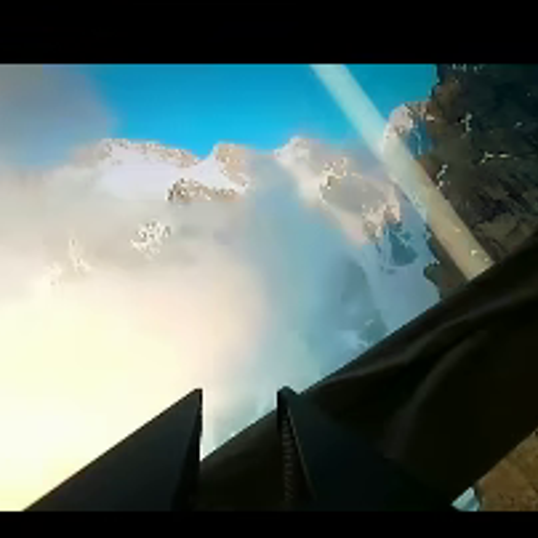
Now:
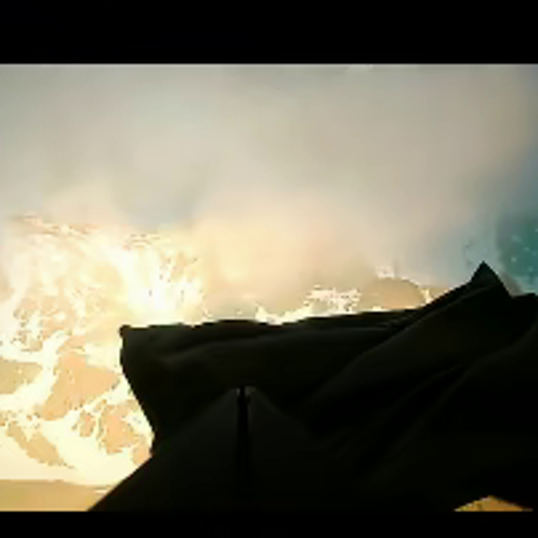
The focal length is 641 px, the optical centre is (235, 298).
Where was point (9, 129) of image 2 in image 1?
out of view
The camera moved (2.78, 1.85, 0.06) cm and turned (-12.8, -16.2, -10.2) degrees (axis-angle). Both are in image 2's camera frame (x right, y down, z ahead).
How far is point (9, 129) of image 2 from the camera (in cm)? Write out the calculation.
Same point in image 1: out of view, so can't triangulate
Depth by eye: about 47.2 cm
